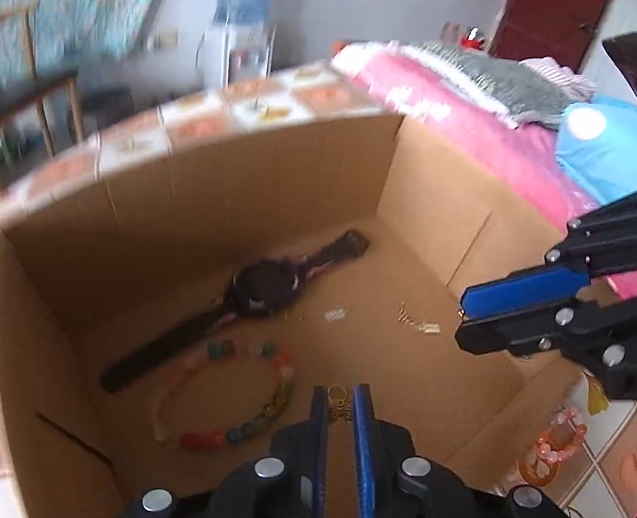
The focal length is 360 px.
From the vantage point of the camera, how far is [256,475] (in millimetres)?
66

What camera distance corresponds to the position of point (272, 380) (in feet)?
0.703

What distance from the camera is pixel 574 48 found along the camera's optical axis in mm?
1728

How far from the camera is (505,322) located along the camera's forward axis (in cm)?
12.9

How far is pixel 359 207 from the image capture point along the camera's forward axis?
323mm

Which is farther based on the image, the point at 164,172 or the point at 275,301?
the point at 275,301

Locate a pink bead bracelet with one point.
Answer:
(561, 438)

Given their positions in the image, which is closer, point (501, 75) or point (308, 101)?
point (308, 101)

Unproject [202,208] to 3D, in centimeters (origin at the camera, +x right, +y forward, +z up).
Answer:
(-7.6, 22.9, 3.5)

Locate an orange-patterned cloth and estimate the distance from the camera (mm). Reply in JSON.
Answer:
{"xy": [620, 462], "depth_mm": 189}

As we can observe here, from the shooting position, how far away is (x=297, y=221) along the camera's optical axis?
291 mm

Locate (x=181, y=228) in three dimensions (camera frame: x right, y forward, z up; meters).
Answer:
(-0.091, 0.229, 0.023)

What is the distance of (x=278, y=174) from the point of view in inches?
9.81

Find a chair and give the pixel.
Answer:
(2, 89)

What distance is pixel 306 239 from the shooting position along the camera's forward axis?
30.5 cm

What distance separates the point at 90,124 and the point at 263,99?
3.089 feet

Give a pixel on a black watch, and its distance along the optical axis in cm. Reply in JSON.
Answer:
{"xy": [264, 290], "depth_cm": 24.8}

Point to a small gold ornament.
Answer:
(339, 410)

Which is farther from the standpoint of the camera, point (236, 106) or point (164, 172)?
point (236, 106)

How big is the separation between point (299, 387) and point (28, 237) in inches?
7.60

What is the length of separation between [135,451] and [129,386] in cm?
4.3

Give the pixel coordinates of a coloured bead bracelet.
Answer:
(195, 438)

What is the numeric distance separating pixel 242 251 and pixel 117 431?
0.160 meters
